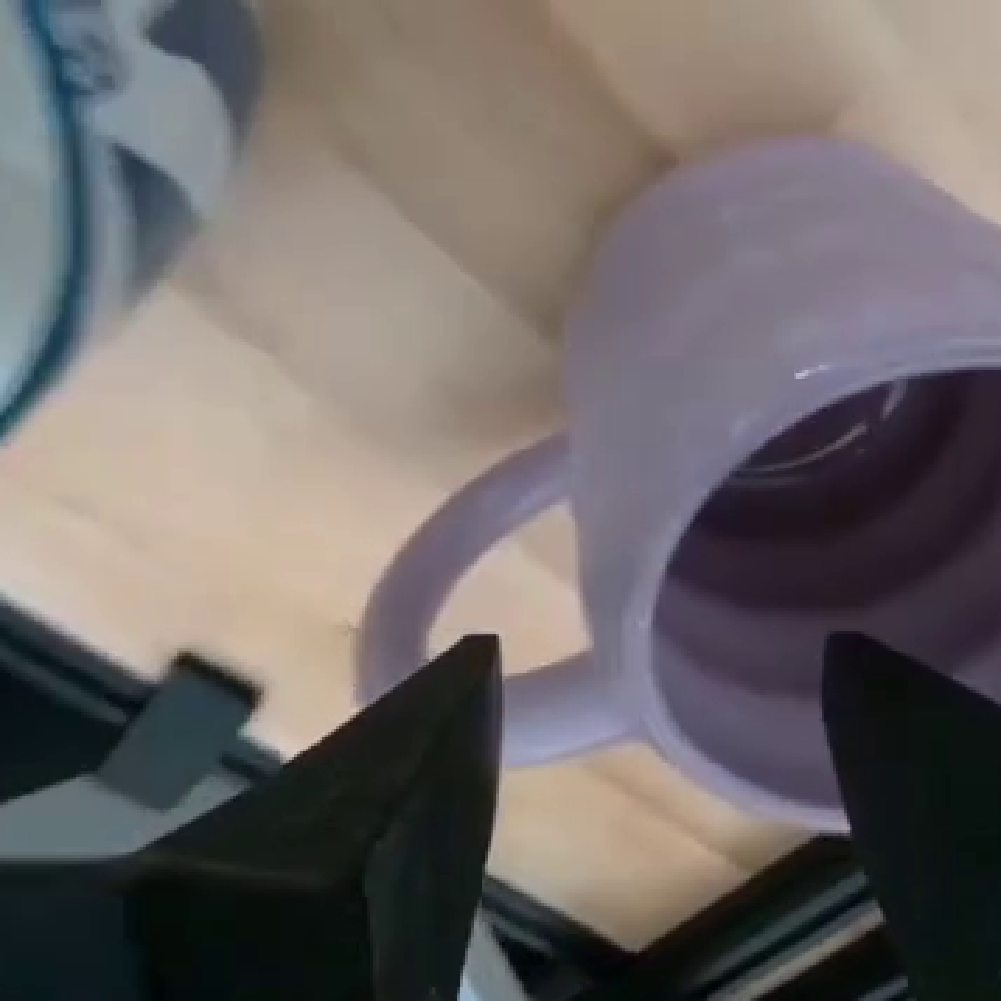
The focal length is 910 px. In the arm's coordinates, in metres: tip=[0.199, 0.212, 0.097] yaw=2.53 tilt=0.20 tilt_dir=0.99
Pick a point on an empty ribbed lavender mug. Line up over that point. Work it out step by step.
Empty ribbed lavender mug: pixel (904, 480)
Where the gripper would land: (673, 651)
Error right in the picture ≈ 0.053 m
Error up in the picture ≈ -0.016 m, after correcting for the viewing angle (in raw pixels, the point is above the landing spot)
Picture right, in the arm's axes = (cos(yaw), sin(yaw)) = (cos(2.53), sin(2.53)) = (-0.819, 0.574)
Picture up, in the arm's axes = (-sin(yaw), cos(yaw)) = (-0.574, -0.819)
Move = error right × picture right + error up × picture up = 0.053 × (-0.819, 0.574) + (-0.016) × (-0.574, -0.819) = (-0.034, 0.044) m
Target = tip + move = (0.199, 0.212) + (-0.034, 0.044) = (0.165, 0.256) m
Distance to move = √((-0.034)² + 0.044²) = 0.056 m
Already lined up (within 0.02 m)? 0.056 ≥ 0.02, so no
